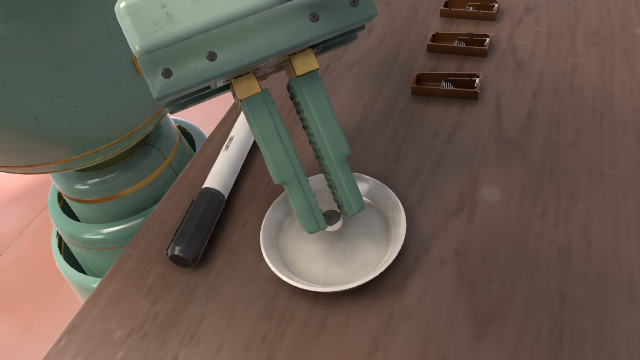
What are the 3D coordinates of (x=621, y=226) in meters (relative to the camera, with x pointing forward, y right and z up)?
(0.237, 0.157, -0.024)

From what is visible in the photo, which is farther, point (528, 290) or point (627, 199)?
point (627, 199)

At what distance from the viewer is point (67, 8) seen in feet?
1.20

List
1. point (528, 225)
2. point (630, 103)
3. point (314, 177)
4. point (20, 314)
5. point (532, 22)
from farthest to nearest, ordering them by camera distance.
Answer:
point (20, 314) → point (532, 22) → point (630, 103) → point (314, 177) → point (528, 225)

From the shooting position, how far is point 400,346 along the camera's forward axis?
0.704 ft

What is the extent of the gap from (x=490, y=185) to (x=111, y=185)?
465 mm

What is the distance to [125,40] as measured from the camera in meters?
0.42

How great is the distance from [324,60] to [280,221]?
0.18m

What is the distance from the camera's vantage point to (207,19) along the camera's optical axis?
0.659 feet

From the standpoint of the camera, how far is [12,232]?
1.49m

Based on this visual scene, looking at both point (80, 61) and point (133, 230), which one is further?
point (133, 230)

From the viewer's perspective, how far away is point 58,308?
1.25m

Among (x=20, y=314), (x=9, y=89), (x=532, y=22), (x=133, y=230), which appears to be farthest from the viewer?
(x=20, y=314)

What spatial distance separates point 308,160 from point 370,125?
0.05 metres

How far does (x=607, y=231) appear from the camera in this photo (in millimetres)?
236

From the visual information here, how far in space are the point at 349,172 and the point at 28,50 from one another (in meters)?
0.29

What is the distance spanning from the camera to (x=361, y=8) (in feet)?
0.70

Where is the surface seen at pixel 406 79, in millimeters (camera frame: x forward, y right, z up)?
(354, 67, 78)

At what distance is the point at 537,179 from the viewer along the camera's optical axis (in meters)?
0.27

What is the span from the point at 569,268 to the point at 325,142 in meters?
0.14

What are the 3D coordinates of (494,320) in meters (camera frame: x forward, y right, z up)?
(0.215, 0.083, -0.067)

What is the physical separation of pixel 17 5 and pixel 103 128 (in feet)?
0.42

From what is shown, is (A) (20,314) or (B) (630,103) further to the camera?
(A) (20,314)
